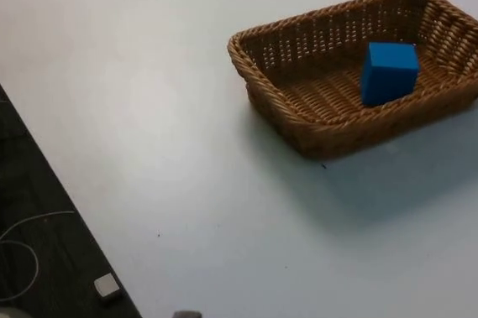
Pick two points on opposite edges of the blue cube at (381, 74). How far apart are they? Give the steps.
Physical size ≈ 5.8 cm
Opposite edges: (362, 74), (417, 74)
Size in the image = 417 - 362 = 55 px
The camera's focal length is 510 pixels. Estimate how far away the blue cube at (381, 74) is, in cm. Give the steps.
Depth = focal length · physical size / size in the image = 510 · 5.8 / 55 = 53.8 cm
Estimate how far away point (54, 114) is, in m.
0.593
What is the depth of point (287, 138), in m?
0.546
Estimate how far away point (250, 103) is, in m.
0.605
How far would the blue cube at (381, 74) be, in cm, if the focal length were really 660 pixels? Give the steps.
Depth = focal length · physical size / size in the image = 660 · 5.8 / 55 = 69.6 cm
